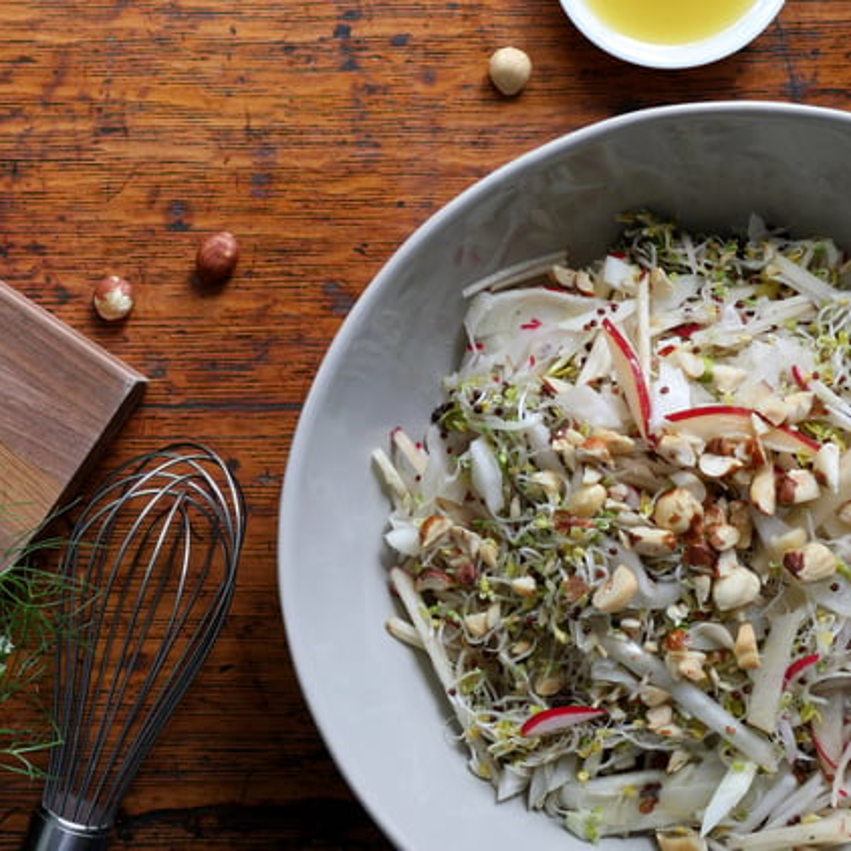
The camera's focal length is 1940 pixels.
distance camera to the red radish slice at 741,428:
568 mm
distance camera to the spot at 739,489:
572 mm
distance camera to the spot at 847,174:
593 mm
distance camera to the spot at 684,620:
573 mm
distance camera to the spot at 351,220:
642 mm
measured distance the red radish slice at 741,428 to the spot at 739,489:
18 mm
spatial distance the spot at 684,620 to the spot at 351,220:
171 mm
